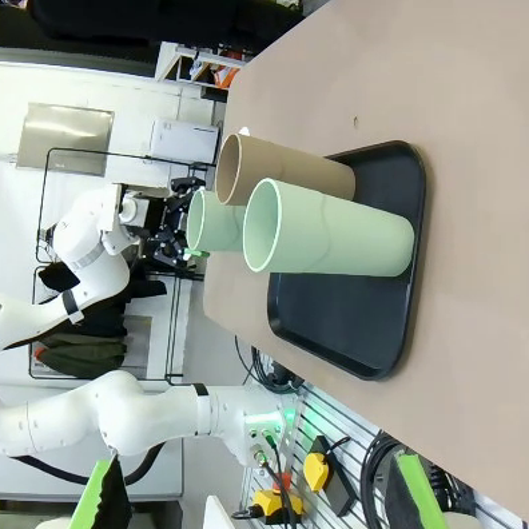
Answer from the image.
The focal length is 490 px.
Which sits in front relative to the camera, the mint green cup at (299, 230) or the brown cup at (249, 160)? mint green cup
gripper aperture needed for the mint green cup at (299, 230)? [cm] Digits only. 7.1
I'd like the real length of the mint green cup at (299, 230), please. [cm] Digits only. 17.3
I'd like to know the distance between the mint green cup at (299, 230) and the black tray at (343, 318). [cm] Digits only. 21.2
